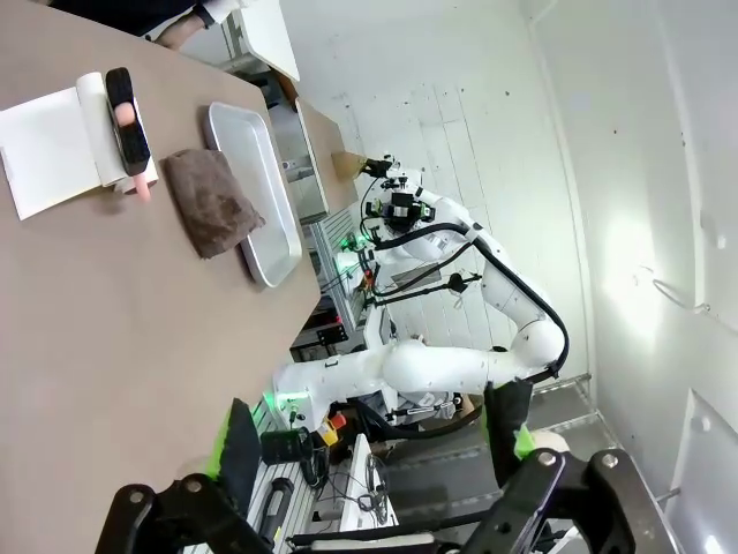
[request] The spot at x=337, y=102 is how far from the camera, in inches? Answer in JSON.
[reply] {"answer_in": 146.7}
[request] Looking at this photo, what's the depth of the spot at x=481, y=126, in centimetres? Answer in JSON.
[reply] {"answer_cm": 365.6}
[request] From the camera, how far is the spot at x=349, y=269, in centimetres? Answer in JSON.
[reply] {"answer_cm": 212.6}
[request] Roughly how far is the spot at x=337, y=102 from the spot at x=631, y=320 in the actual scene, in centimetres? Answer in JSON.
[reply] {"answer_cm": 329.9}
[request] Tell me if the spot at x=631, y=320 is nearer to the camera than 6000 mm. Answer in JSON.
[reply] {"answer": true}
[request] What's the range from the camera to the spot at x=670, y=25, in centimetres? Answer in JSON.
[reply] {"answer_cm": 143.1}
